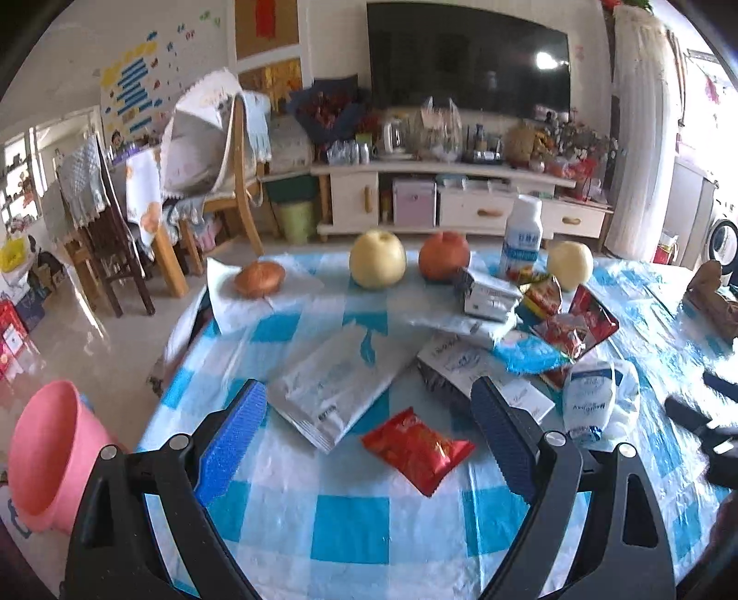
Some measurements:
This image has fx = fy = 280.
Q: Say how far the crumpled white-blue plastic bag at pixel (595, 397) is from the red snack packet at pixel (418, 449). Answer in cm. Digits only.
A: 17
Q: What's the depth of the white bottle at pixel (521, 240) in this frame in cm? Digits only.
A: 33
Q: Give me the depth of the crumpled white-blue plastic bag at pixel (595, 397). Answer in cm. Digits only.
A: 19
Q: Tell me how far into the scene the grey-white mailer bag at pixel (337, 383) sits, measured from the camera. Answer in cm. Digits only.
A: 25
